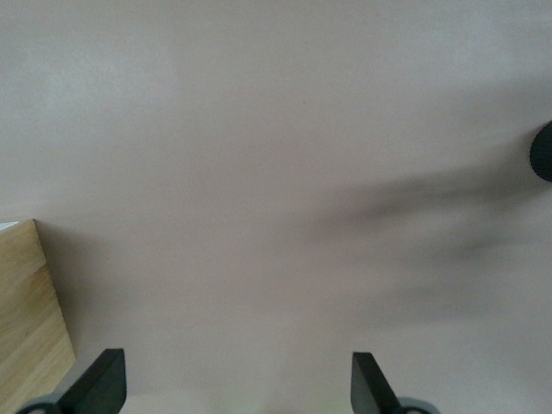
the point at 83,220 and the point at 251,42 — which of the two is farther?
the point at 83,220

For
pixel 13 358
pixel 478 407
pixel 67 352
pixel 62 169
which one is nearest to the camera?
pixel 13 358

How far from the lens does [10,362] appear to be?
0.49m

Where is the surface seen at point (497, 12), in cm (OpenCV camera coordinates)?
(29.7, -26.1, 52.7)

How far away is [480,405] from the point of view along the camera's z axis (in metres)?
0.67

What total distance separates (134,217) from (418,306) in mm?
474

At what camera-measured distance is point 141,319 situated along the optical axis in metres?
0.63

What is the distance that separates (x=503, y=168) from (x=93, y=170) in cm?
60.9

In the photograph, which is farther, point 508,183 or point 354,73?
point 508,183

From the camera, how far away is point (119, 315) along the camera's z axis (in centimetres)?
62.4

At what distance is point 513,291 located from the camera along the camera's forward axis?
2.044 ft

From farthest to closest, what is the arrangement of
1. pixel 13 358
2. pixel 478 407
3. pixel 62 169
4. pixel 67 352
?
pixel 478 407 → pixel 67 352 → pixel 62 169 → pixel 13 358

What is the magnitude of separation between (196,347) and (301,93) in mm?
443

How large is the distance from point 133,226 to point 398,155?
0.41 meters

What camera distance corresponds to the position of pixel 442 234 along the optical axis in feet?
1.96

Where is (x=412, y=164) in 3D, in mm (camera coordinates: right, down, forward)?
(200, -62, 573)

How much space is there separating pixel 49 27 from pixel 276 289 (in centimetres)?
49.6

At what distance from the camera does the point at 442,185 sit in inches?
22.88

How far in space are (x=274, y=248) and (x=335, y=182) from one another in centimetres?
13.8

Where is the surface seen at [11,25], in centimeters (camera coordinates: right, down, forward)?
(-36.0, -24.7, 51.9)

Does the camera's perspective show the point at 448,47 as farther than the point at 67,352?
No

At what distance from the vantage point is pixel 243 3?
0.52 meters

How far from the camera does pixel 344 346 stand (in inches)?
25.30
